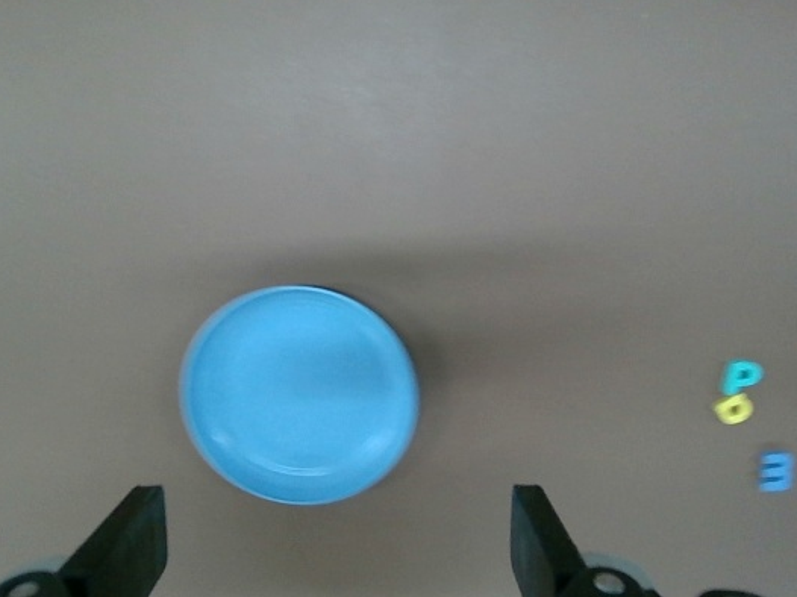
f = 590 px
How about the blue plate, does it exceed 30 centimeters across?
No.

